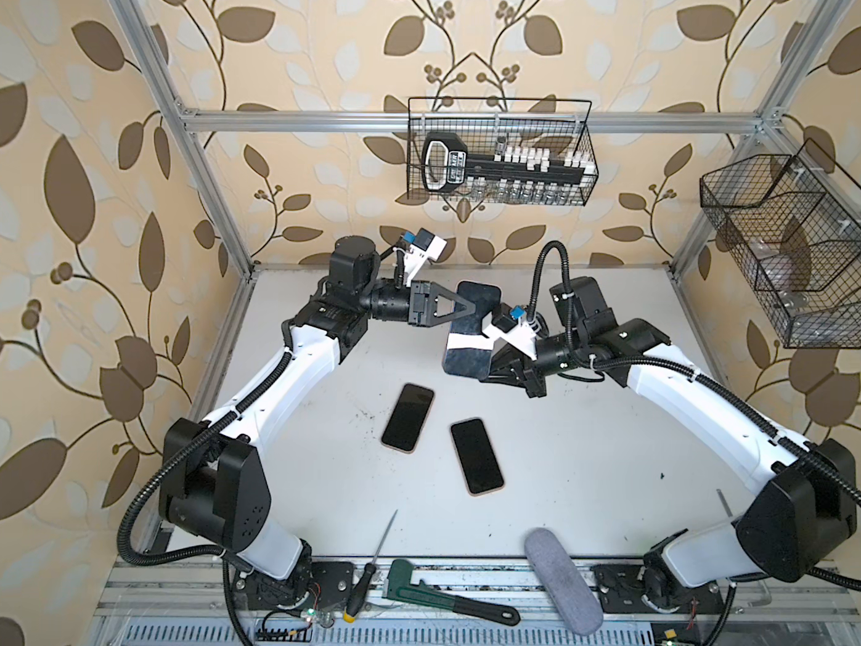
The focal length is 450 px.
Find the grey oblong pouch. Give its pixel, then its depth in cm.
(542, 547), 76.5 cm
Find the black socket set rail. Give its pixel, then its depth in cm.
(448, 165), 85.2 cm
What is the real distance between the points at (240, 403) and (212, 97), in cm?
73.4
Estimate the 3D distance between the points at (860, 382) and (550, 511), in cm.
54.9
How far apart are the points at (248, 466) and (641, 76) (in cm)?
94.9
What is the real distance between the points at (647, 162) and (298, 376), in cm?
90.6
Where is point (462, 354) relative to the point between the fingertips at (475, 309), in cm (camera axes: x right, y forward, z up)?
-1.9, 0.3, -6.9
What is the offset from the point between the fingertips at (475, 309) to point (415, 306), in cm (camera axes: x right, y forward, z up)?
-9.0, -4.7, 0.4
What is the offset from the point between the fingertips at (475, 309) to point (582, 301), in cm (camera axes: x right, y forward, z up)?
14.0, -6.8, 0.9
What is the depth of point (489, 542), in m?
0.802
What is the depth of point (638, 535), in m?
0.806
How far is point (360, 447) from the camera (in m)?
0.914
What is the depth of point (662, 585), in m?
0.648
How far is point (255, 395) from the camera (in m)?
0.482
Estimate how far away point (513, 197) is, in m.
0.900
